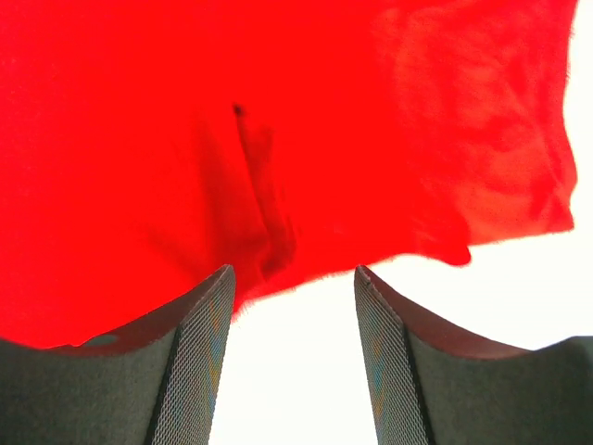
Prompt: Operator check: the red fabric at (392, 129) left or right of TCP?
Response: Pretty sure it's right.

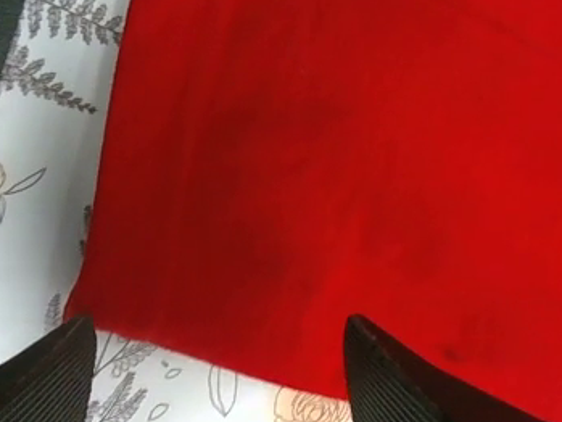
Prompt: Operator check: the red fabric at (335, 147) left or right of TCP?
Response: Pretty sure it's right.

